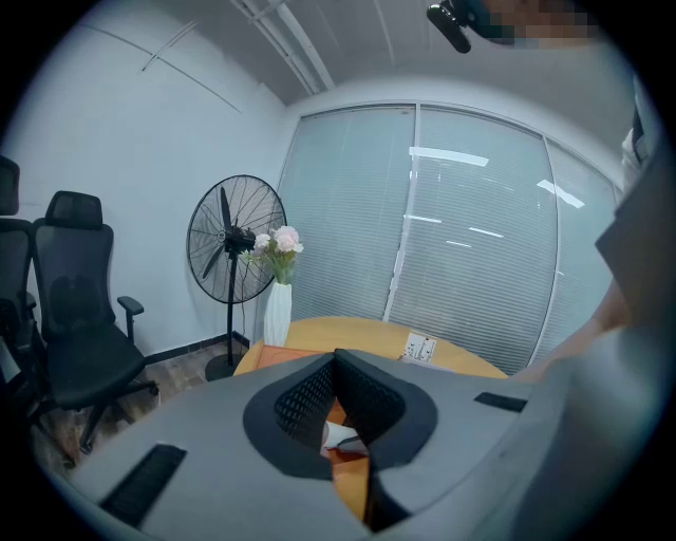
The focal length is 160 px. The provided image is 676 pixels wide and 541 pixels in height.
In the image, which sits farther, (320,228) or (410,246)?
(320,228)

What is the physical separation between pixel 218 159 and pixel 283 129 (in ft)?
2.54

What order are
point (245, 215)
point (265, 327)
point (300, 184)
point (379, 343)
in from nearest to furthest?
point (265, 327) < point (379, 343) < point (245, 215) < point (300, 184)

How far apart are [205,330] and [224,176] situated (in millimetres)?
1359

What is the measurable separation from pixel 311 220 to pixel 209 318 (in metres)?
1.27

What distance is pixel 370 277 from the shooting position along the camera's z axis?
1.03m

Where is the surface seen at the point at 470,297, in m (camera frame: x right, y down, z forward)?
(0.802, 0.165, 0.802)

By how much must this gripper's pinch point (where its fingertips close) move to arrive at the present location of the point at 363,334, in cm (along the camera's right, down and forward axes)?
(10.7, 23.8, 58.0)

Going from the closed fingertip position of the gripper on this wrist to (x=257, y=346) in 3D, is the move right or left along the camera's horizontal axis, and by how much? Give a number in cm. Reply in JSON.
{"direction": "left", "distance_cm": 22.4}

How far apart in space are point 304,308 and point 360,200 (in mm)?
903

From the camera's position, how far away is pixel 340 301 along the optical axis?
110.5cm

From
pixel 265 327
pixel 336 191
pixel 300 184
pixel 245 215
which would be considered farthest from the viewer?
pixel 300 184

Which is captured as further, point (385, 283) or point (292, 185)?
point (292, 185)

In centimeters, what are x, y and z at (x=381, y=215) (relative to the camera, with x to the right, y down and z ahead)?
(28.6, -36.7, 100.4)

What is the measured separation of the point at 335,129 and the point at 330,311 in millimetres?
1534

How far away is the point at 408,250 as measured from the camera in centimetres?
94.3

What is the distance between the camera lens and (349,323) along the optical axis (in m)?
0.80

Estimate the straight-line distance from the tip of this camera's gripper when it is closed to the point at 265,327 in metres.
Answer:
0.39

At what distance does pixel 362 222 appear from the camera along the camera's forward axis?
1050 mm

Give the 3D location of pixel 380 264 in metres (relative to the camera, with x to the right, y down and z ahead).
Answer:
(0.272, -0.037, 1.007)

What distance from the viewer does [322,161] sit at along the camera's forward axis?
1.17 metres

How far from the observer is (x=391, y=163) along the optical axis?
0.97 meters

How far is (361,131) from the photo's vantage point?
104.5 cm

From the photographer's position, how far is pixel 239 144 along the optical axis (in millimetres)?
1048

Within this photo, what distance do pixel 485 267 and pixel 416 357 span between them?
0.77m

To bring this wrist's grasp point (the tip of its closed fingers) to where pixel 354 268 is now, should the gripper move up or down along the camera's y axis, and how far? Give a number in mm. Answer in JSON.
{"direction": "up", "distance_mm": 63}
